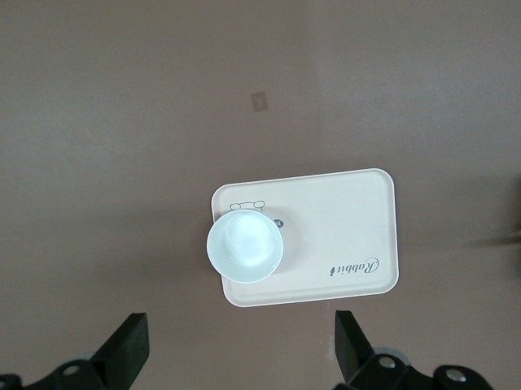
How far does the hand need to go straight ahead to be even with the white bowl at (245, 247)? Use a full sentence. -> The approach-axis offset between the TCP and the white bowl at (245, 247) is 14.3 inches.
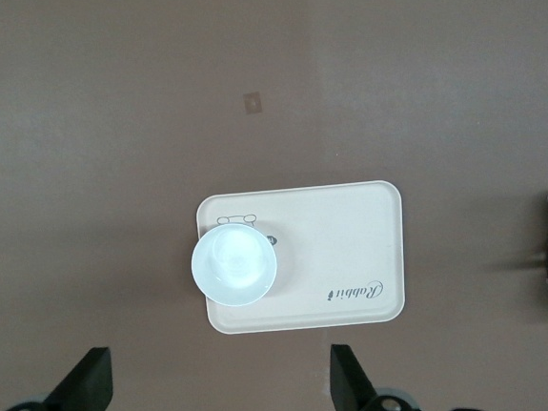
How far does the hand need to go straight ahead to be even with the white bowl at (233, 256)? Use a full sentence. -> The approach-axis offset between the TCP and the white bowl at (233, 256) is 15.2 inches.
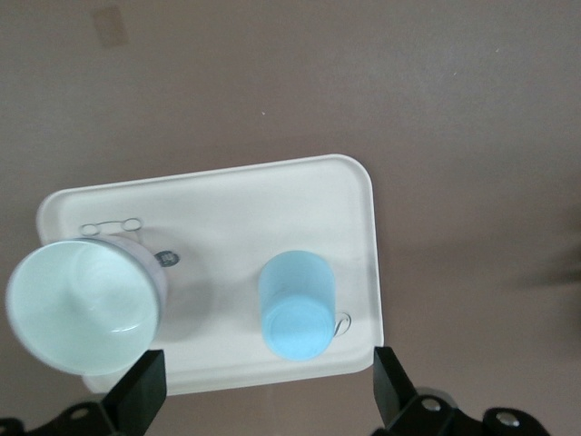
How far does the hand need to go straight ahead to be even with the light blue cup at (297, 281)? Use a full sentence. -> The approach-axis offset between the TCP and the light blue cup at (297, 281) is 4.9 inches.
